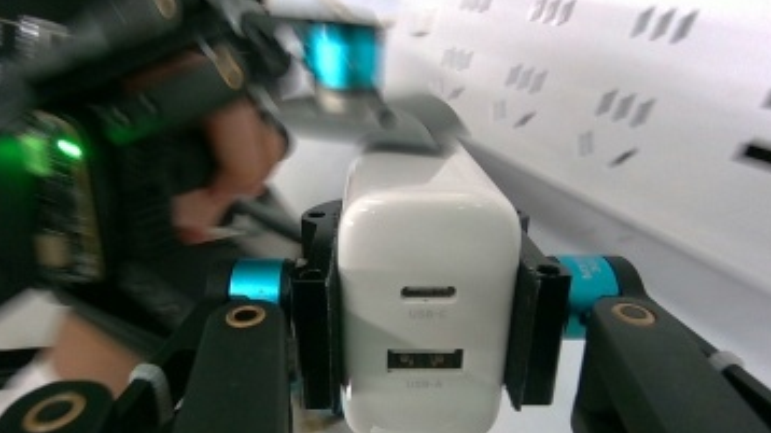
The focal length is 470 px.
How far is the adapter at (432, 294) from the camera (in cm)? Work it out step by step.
Real span ~ 2.9 cm
Edge pixels: (343, 294), (513, 294)
Span in pixels = 513 - 343 = 170 px
Distance = focal length * real span / span in pixels = 470 * 2.9 / 170 = 8.0 cm
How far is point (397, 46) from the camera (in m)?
0.247
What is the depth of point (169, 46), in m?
0.106
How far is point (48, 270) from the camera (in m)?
0.128
